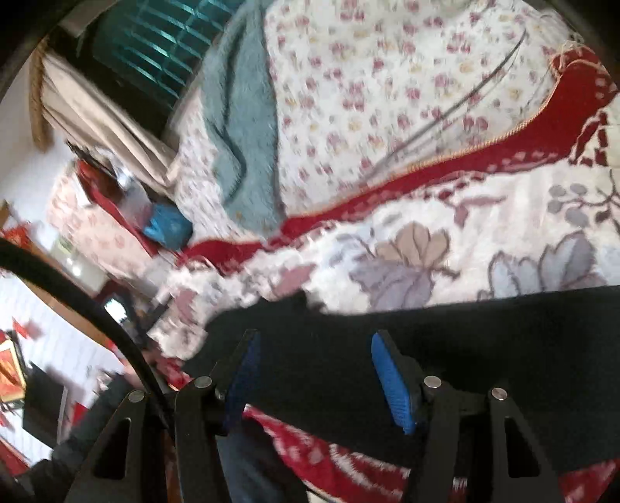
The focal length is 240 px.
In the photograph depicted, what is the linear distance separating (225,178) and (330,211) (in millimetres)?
378

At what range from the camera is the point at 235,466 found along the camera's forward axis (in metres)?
0.20

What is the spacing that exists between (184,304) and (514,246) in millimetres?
780

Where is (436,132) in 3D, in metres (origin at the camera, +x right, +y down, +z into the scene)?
(0.219, -0.249, 0.323)

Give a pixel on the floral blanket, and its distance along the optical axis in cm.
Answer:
(407, 247), 24.7 cm

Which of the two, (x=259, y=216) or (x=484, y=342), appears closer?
(x=484, y=342)

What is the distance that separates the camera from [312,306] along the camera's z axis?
0.996ft

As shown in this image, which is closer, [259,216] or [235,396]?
[235,396]

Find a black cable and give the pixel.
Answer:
[89,305]

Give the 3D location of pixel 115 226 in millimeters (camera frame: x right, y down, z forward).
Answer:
(-1354, -325, 1214)

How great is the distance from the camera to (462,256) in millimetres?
190

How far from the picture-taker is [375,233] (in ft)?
1.02

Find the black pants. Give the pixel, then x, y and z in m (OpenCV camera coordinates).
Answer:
(445, 348), at (0.099, 0.055, 0.150)

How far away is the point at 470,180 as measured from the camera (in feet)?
0.82

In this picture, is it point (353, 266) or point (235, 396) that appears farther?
point (353, 266)

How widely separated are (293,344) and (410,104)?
435mm

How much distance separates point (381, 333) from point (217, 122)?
70.4 centimetres

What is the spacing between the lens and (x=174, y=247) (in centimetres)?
120.1

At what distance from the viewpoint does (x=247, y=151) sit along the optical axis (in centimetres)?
57.7

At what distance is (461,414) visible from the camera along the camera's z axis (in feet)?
0.19
